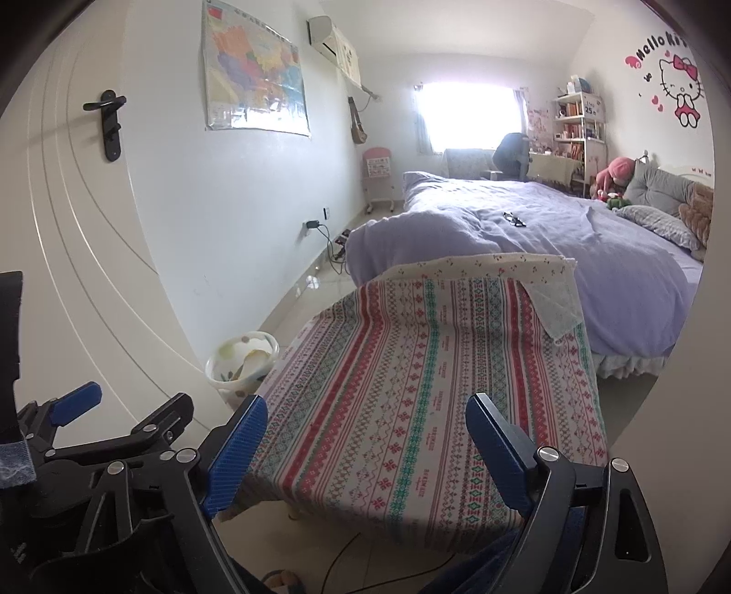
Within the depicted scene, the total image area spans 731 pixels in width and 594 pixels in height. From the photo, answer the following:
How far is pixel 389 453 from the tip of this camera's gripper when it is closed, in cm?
27.0

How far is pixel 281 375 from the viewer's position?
1.683 ft

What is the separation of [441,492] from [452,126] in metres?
3.50

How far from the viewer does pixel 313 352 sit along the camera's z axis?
0.56 m

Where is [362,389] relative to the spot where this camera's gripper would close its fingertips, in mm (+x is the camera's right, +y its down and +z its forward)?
(-8, 81, 334)

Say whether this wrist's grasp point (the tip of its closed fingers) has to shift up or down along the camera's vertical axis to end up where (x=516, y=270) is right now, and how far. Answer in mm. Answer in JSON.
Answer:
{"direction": "up", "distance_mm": 131}

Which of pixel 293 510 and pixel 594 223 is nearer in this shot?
pixel 293 510

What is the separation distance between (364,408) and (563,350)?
0.39m

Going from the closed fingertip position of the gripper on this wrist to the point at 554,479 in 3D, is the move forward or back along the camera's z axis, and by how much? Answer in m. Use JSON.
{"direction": "back", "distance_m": 0.069}

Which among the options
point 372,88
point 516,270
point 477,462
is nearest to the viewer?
point 477,462

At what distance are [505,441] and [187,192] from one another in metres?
0.97

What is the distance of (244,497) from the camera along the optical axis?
40.3 centimetres

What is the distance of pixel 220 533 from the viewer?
1.615 feet

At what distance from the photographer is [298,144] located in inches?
55.56

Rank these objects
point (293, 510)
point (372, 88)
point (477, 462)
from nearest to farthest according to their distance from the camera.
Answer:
point (477, 462), point (293, 510), point (372, 88)

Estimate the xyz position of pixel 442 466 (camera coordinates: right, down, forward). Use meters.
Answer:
(0.098, 0.192, 0.326)

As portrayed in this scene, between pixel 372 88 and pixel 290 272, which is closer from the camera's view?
pixel 290 272

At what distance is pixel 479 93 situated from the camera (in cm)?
232.3

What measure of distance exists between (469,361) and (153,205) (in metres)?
0.88

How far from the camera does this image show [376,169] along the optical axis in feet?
9.62

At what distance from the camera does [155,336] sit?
0.51m

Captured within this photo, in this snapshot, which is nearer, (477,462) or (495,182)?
(477,462)

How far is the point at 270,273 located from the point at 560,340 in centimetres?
116.4

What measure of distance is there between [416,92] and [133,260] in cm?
339.5

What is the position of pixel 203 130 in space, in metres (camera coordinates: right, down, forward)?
(-0.565, -0.654, 0.691)

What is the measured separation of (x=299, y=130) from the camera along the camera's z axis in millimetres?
1389

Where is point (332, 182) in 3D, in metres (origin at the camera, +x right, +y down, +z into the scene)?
(-0.270, -1.086, 2.040)
